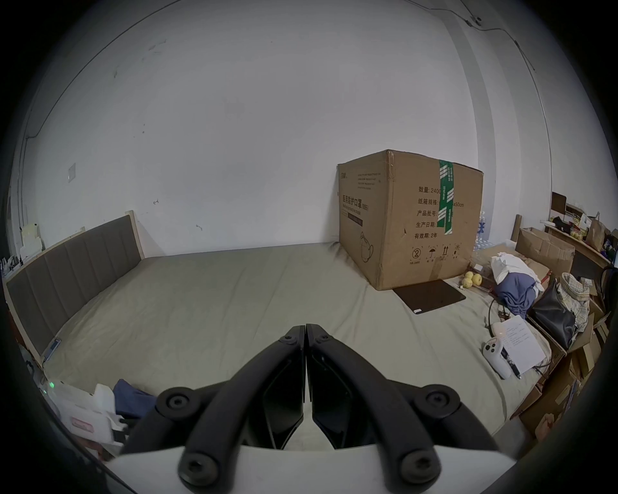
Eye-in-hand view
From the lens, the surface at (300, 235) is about 117.6 cm away.
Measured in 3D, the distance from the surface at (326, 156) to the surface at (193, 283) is 100.7 cm.
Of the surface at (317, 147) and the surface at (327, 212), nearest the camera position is the surface at (317, 147).
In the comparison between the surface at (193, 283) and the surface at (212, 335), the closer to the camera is the surface at (212, 335).
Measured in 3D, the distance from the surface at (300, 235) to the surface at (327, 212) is 22.9 cm.
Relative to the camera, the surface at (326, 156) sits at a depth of 102.2 cm.
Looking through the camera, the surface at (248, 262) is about 92.3 cm away.
